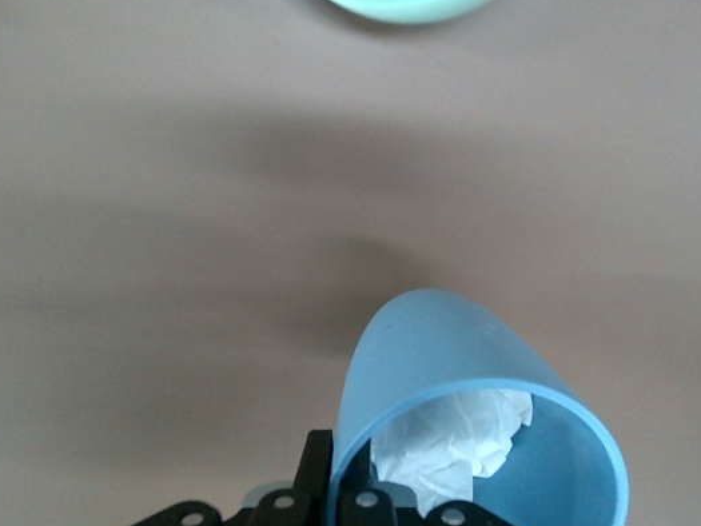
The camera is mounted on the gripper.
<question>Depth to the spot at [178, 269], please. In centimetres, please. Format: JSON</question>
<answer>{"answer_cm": 33.0}</answer>
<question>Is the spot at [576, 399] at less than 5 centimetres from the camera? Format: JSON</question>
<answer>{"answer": false}</answer>
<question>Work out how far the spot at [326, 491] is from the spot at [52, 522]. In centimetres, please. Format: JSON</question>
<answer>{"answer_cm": 38.2}</answer>
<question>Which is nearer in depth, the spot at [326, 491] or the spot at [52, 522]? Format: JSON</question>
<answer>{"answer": "spot at [326, 491]"}</answer>
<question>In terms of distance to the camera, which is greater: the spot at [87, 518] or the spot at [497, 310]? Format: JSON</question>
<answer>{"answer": "spot at [87, 518]"}</answer>
